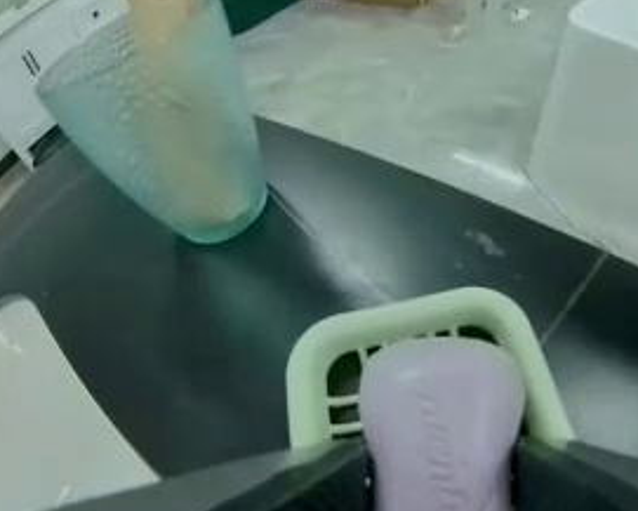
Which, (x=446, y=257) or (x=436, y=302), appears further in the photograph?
(x=446, y=257)

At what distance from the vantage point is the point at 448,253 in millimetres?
150

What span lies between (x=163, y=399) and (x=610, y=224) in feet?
4.077

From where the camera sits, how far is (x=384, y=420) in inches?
3.41

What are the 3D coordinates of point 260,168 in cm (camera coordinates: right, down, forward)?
(-3.1, -4.4, 18.6)

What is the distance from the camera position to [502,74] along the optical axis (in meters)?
1.490

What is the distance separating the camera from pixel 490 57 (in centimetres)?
159.2

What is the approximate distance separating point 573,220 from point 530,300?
1104 millimetres

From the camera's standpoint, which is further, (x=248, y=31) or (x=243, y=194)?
(x=248, y=31)

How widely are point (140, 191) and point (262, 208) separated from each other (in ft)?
0.203

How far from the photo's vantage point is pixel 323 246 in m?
0.170

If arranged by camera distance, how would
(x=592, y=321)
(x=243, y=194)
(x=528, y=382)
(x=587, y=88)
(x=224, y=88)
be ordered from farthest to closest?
(x=587, y=88) > (x=243, y=194) > (x=224, y=88) > (x=592, y=321) > (x=528, y=382)

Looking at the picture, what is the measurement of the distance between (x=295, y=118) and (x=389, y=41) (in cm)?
84.2

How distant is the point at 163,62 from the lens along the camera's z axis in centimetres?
12.4

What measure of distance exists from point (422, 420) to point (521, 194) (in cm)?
119.6

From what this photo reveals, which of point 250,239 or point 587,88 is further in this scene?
point 587,88

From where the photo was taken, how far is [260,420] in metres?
0.135

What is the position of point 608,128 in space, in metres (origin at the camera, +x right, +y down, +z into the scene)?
(0.767, -0.375, 0.734)

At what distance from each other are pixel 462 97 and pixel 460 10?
3.764ft

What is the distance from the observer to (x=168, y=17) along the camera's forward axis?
0.399 feet

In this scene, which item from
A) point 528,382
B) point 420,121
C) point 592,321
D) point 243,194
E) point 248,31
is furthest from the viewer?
point 248,31

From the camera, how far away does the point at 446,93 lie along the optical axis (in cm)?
146.4

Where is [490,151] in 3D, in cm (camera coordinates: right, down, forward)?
(62.2, -40.3, 119.6)
